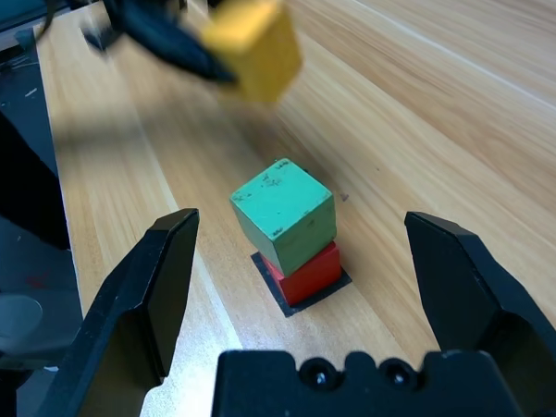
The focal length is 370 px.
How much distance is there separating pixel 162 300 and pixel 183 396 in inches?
6.47

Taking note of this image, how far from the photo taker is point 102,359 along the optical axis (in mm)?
69

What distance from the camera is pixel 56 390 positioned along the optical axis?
0.06m

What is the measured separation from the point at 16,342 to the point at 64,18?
1.840ft

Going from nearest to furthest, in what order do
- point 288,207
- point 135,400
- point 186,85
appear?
1. point 135,400
2. point 288,207
3. point 186,85

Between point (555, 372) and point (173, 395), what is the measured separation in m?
0.21

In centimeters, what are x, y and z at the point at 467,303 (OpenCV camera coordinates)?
(4.7, 2.3, 9.0)

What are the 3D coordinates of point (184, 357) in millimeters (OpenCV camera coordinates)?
(-61, 98, 239)

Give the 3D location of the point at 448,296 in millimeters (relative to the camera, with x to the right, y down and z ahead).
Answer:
(47, 24, 100)

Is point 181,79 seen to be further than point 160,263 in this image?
Yes

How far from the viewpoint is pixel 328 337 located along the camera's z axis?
230 millimetres

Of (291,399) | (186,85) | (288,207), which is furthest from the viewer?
(186,85)

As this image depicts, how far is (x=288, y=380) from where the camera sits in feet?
0.19

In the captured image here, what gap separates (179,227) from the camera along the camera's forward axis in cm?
11.0

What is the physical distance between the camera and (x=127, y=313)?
0.08 m

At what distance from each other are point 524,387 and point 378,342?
0.15 metres

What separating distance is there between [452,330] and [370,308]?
0.468 feet

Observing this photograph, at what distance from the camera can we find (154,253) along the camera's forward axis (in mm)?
96

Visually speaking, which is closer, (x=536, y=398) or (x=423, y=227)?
(x=536, y=398)

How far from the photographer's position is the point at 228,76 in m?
0.20

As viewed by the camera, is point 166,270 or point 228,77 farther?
point 228,77

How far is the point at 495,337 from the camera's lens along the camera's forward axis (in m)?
0.08

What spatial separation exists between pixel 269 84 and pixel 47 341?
39.2 cm
